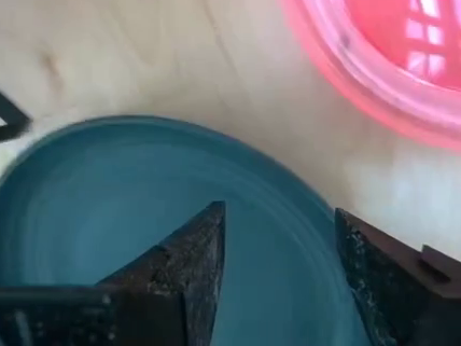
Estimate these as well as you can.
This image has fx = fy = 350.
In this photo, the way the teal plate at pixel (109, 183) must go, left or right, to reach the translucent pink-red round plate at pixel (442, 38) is right.
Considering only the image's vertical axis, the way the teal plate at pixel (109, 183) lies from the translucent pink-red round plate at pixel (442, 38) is down.
